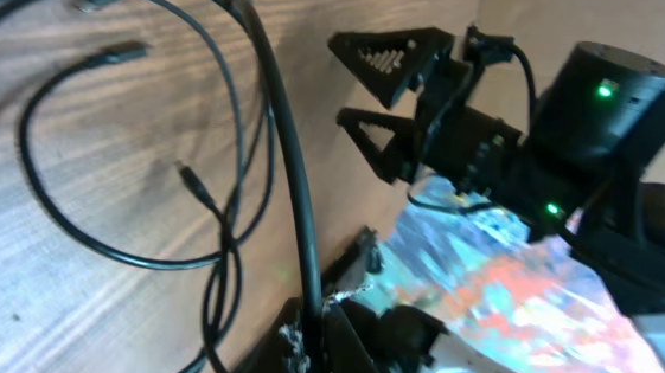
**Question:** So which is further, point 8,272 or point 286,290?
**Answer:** point 286,290

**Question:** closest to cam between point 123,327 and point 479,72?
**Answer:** point 123,327

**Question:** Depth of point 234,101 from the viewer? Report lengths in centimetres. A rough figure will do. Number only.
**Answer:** 30

